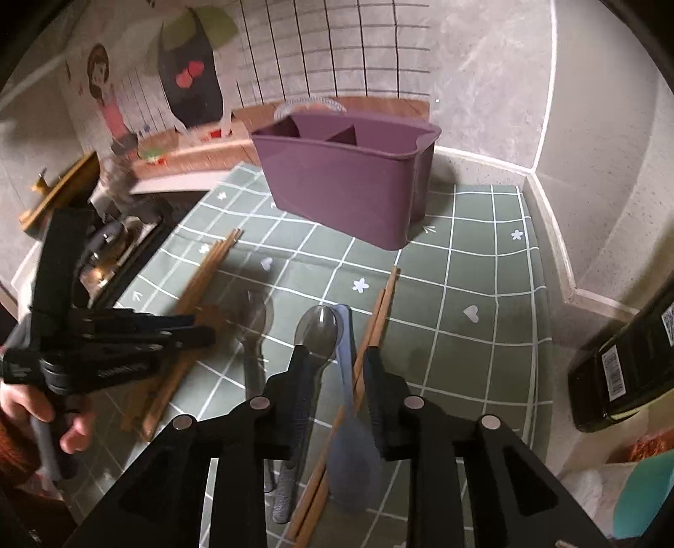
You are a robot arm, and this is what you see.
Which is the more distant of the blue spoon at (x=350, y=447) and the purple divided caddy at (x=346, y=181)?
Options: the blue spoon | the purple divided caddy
the purple divided caddy
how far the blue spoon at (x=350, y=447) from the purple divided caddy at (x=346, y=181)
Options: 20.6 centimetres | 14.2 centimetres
20.6 centimetres
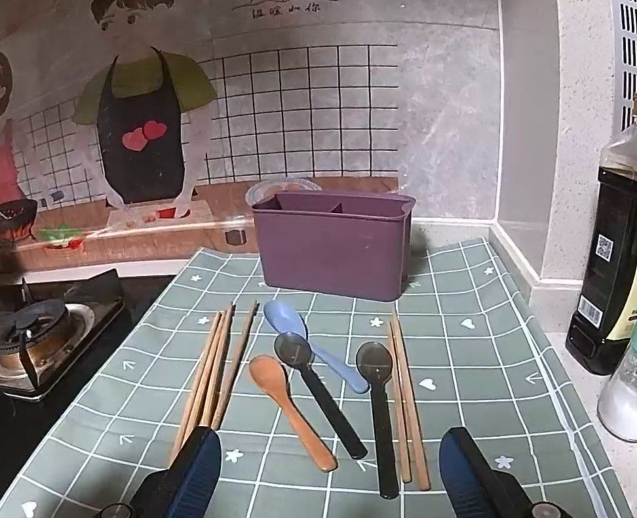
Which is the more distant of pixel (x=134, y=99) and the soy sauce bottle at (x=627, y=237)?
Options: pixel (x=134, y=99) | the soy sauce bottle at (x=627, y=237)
pixel (x=134, y=99)
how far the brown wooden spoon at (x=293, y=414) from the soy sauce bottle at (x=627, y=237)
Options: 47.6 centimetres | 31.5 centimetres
31.5 centimetres
